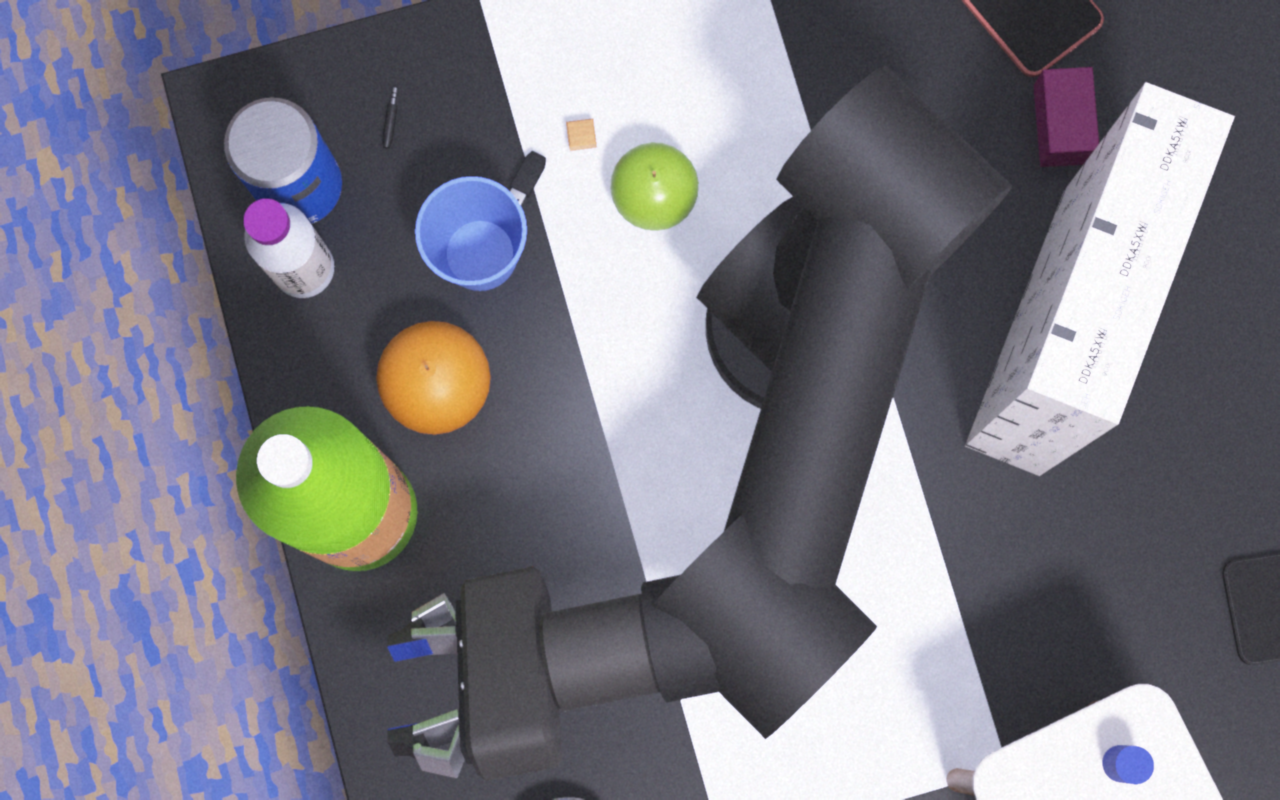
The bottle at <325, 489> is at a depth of 1.28 m.
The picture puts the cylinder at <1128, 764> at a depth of 1.30 m.
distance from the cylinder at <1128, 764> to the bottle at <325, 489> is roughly 0.53 m
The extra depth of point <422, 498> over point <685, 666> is 0.24 m.
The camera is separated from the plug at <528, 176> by 1.58 m.
